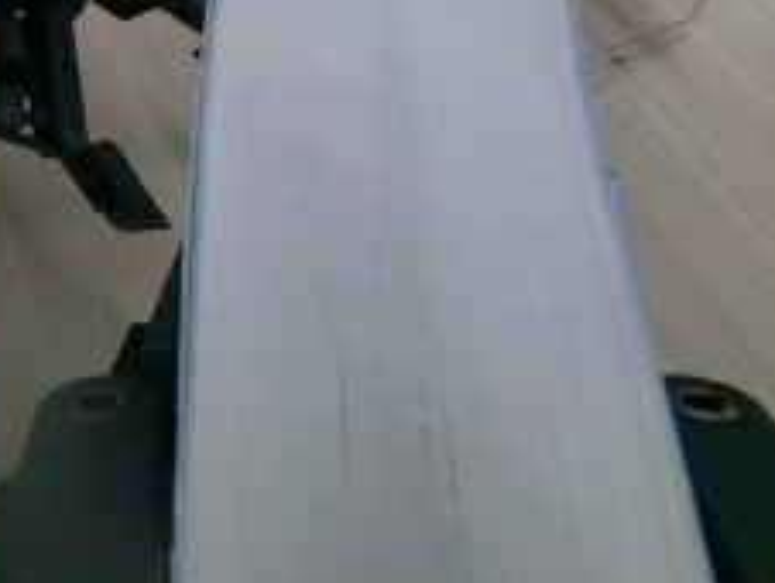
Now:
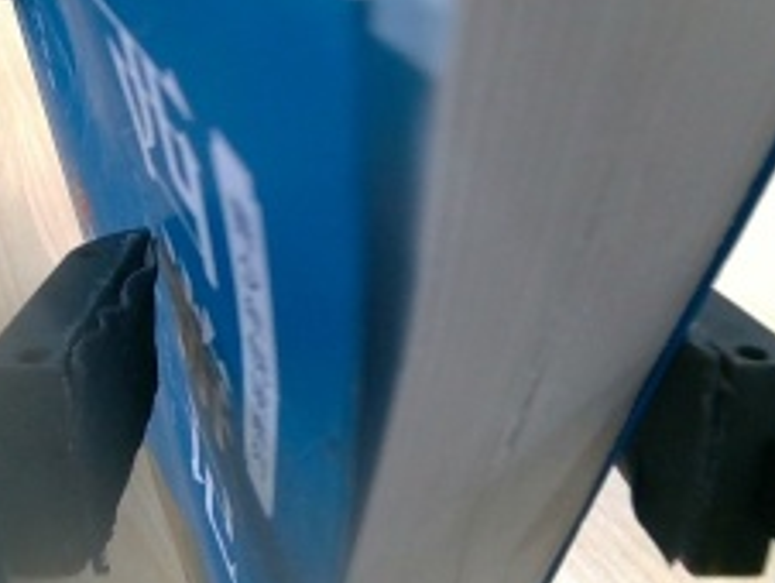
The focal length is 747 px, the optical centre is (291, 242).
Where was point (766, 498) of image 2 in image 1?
out of view
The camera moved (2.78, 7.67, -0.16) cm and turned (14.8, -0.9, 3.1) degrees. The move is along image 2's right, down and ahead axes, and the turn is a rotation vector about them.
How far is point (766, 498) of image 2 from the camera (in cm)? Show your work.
Match in image 1: out of view, so can't triangulate
Depth by eye: about 7.5 cm
